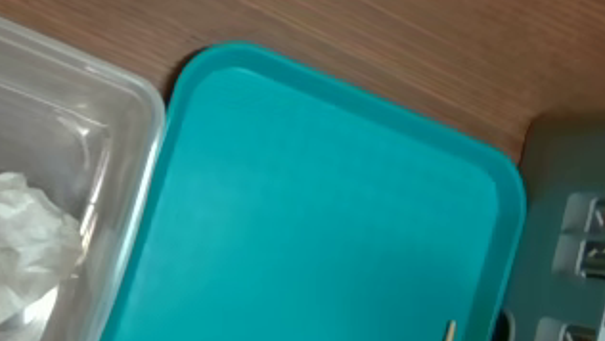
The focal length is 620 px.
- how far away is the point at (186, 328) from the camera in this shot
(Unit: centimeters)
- 41.9cm or so.
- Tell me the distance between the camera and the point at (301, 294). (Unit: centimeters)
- 45.7cm, roughly.
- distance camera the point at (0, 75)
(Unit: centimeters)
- The point at (0, 75) sits about 36.7cm away.
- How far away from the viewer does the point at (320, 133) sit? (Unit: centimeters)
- 47.1cm, roughly.
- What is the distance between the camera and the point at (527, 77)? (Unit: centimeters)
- 56.0cm or so.
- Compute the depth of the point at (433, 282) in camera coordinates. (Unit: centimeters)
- I'd estimate 50.6cm.
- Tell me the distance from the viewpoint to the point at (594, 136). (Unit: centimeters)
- About 49.9cm from the camera.
